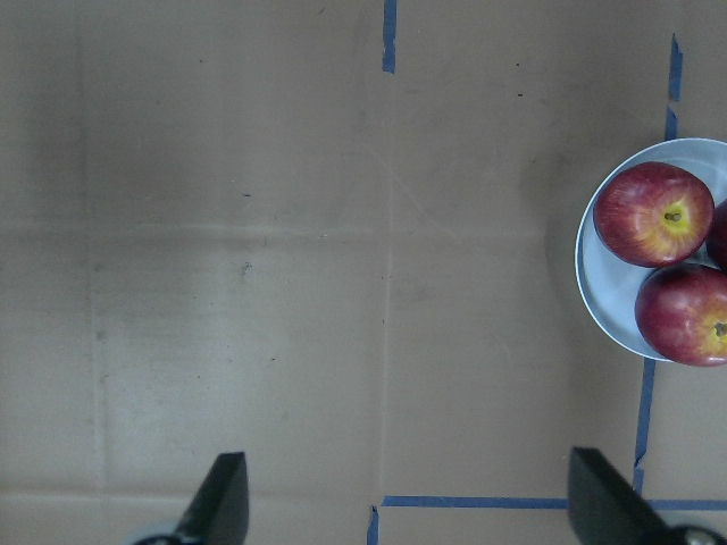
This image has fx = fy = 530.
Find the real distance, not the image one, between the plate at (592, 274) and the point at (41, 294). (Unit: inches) Roughly 18.2 in.
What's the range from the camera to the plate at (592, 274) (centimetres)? Roughly 44.0 cm.
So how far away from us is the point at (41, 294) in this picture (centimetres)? Roughly 44.4 cm.
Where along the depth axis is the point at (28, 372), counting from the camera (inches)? Roughly 17.8 in.
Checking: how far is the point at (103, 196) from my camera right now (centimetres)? Roughly 43.5 cm.
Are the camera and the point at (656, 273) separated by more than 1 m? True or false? False.
